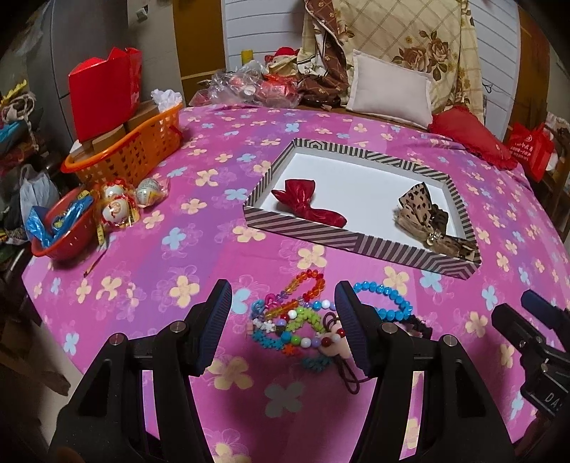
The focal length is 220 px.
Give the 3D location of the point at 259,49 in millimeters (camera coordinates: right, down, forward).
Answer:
(-122, -999, 882)

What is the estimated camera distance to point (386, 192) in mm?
347

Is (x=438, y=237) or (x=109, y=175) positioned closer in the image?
(x=438, y=237)

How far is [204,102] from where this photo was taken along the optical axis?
32.91 inches

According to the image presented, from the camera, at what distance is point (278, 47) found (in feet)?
2.804

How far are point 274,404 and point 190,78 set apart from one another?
1.555 metres

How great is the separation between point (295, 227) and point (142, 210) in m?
0.278

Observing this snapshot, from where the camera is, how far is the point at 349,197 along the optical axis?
13.24 inches

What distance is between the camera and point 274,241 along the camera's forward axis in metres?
0.283

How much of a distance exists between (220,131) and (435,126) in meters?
0.852

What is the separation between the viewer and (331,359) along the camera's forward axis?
0.582 ft

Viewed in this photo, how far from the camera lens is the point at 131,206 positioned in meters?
0.320

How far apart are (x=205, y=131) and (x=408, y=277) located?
0.602 meters

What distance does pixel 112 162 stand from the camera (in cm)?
30.7

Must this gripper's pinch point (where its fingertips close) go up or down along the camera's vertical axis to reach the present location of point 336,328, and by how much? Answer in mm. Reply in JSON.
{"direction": "down", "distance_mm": 57}

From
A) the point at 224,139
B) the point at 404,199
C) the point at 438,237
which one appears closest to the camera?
the point at 438,237

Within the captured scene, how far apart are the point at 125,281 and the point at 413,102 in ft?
3.703

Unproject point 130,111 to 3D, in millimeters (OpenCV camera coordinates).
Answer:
(-332, -268, 343)

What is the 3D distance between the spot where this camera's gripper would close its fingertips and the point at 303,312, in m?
0.087

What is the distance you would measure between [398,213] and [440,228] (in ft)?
0.244

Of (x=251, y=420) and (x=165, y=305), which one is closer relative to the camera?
(x=251, y=420)

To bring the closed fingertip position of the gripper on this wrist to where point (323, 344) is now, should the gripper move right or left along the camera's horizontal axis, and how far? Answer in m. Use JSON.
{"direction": "right", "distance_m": 0.037}

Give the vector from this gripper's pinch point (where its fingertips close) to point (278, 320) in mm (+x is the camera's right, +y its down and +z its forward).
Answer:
(-3, 48, 68)

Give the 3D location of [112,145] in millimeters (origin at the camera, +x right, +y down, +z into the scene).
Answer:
(-324, -168, 301)

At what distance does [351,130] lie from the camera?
1.812 feet

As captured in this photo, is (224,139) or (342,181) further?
(224,139)

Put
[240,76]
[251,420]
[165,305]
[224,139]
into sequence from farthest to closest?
[240,76], [224,139], [165,305], [251,420]
